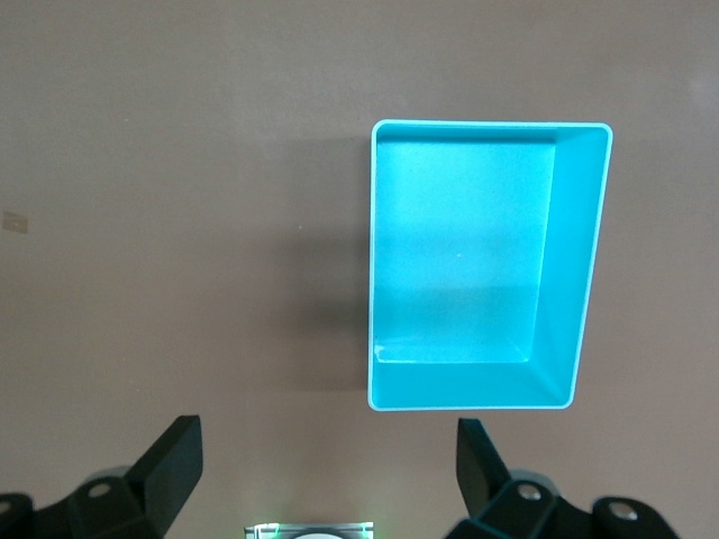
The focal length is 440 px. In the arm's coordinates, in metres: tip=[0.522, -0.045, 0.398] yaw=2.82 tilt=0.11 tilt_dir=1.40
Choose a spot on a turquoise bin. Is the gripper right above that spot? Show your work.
Turquoise bin: pixel (488, 207)
Going straight down, the gripper lands at: (344, 247)
Error right in the image ≈ 0.180 m
Error up in the image ≈ 0.048 m
Image right, in the arm's axes = (cos(yaw), sin(yaw)) = (cos(2.82), sin(2.82)) = (-0.949, 0.316)
Image up, in the arm's axes = (-sin(yaw), cos(yaw)) = (-0.316, -0.949)
Move = error right * image right + error up * image up = 0.180 * (-0.949, 0.316) + 0.048 * (-0.316, -0.949) = (-0.186, 0.011) m
Goal = tip + move = (0.522, -0.045) + (-0.186, 0.011) = (0.336, -0.034) m
Distance to move = sqrt((-0.186)^2 + 0.011^2) = 0.186 m
Lined up (within 0.02 m)? 0.186 >= 0.02, so no
